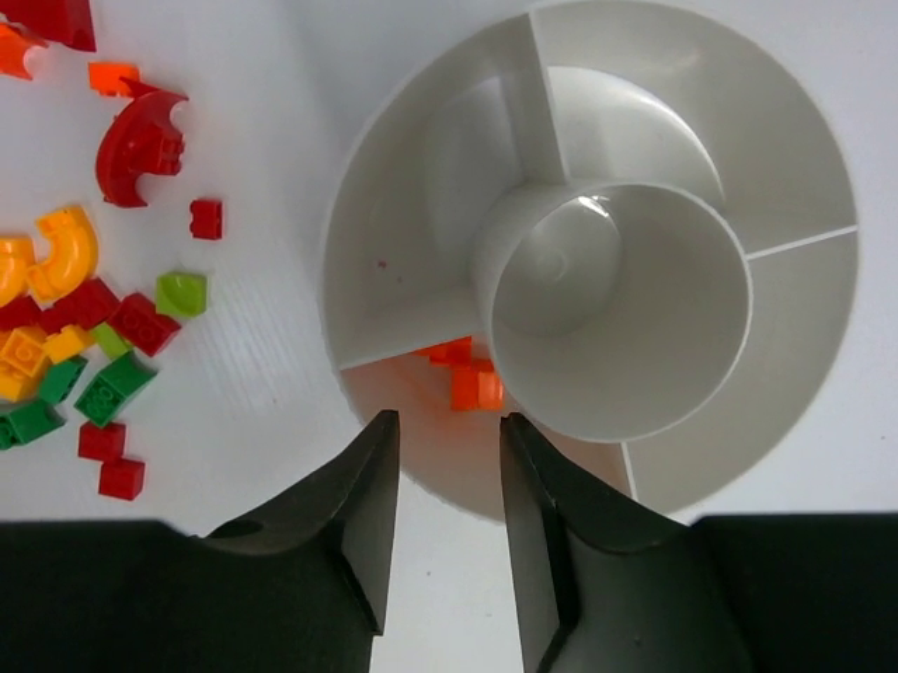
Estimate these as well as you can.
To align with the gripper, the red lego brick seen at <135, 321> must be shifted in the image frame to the right.
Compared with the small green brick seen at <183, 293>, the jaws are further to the right in the image.
